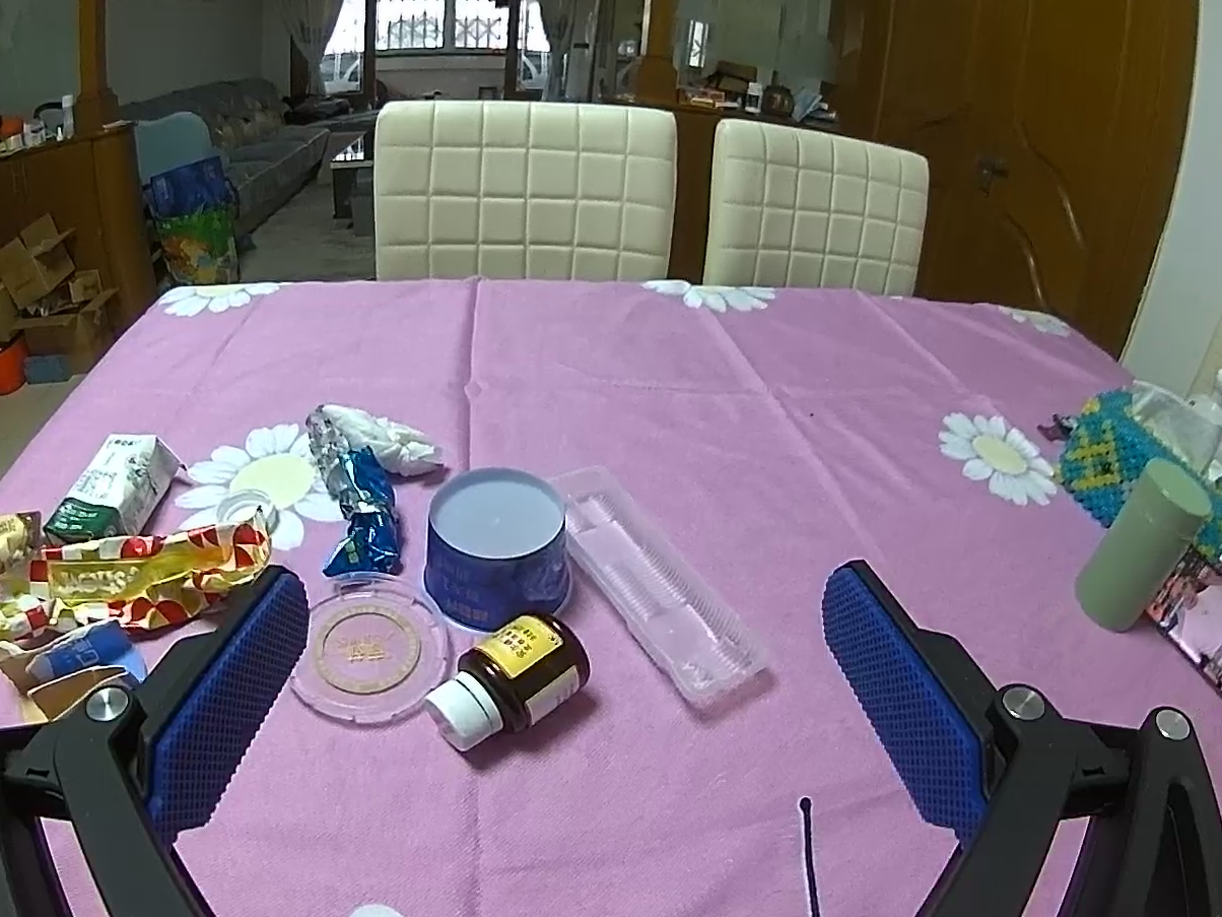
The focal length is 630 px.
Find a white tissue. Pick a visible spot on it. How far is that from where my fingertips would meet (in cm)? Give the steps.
Where the fingertips would meet: pixel (569, 574), depth ≈ 12.9 cm
White tissue: pixel (400, 449), depth ≈ 39.4 cm
Forward = object depth − fingertip depth = 39.4 − 12.9 = 26.5 cm
Right of the fingertips ≈ -10.6 cm
Down from the fingertips ≈ -0.6 cm
Total distance = √(forward² + right² + down²) = √(26.5² + (-10.6)² + (-0.6)²) = 28.5 cm
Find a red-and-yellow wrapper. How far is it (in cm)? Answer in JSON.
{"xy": [146, 582], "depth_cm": 27.7}
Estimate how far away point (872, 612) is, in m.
0.09
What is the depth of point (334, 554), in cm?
31.7
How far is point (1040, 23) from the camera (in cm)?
103.6
